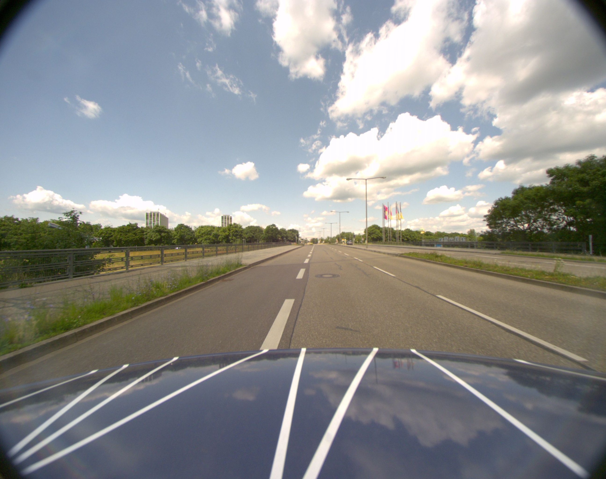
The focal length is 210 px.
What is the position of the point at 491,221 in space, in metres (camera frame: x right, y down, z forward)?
(26.07, -2.82, 29.64)

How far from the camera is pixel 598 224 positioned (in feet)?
57.9

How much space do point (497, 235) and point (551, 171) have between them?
9.58 m

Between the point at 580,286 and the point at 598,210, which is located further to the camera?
the point at 598,210

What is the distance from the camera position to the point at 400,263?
43.6 ft

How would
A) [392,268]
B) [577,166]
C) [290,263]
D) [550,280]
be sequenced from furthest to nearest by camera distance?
[577,166] → [290,263] → [392,268] → [550,280]

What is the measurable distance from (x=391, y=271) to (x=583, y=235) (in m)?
23.1

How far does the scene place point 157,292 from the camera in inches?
236

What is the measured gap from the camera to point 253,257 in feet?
61.6

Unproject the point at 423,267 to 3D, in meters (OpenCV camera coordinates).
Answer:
(6.31, 1.35, 11.22)

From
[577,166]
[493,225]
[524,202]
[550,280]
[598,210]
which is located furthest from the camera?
[493,225]

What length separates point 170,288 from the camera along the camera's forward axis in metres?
6.30

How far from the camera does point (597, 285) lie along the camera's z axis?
17.7 ft

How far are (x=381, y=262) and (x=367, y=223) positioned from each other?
17.9 meters

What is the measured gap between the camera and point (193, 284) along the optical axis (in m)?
7.53

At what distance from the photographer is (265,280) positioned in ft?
29.7

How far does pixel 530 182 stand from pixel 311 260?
95.2 ft

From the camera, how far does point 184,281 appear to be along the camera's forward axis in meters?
7.40

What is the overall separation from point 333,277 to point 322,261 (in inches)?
246

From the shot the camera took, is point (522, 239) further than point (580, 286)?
Yes

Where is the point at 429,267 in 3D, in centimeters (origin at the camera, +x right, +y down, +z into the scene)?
(661, 133, 1124)

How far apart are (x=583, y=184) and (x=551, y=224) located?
8733mm

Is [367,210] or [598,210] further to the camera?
[367,210]
